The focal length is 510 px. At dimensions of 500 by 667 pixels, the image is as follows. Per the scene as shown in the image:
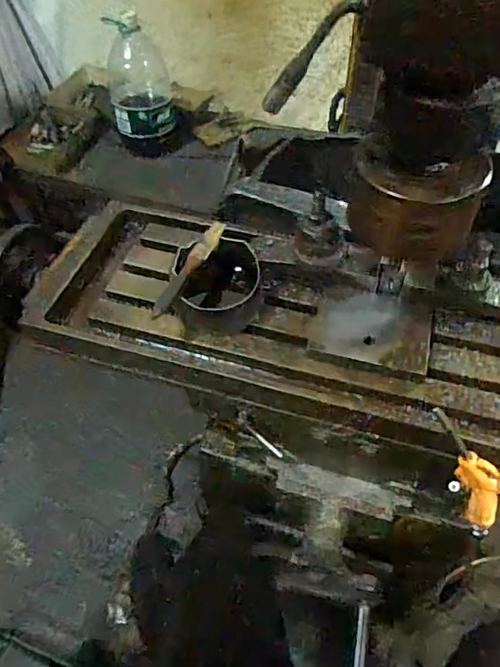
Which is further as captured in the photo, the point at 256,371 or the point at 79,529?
the point at 79,529

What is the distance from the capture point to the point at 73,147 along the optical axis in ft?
5.232

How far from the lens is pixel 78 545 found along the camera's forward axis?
4.311ft

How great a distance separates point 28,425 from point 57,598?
0.425 meters

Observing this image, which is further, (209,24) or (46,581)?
(209,24)

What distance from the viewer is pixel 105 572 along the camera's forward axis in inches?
50.89

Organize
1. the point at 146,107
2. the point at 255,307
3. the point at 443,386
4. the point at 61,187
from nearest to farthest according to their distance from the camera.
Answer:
the point at 443,386 → the point at 255,307 → the point at 146,107 → the point at 61,187

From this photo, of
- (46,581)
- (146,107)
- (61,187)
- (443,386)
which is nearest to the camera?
(443,386)

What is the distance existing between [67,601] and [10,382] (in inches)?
23.33

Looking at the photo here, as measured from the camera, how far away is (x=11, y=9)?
5.868 feet

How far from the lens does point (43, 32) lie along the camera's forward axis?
1.850 m

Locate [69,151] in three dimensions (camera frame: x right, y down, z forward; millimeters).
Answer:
(-567, -574, 1596)

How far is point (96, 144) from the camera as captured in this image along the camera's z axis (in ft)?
5.277

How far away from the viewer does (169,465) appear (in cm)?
139.8

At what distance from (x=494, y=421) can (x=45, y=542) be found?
1148 mm

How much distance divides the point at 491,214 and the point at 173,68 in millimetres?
1414

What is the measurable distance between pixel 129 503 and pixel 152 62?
120.6 centimetres

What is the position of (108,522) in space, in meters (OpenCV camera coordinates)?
(-0.366, 0.489, 1.324)

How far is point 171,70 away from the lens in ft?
5.849

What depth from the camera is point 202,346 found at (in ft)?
1.912

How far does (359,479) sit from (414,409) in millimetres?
167

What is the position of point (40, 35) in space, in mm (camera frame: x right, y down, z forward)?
(-765, -1094, 1855)

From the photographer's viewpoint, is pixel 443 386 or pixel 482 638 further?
pixel 482 638
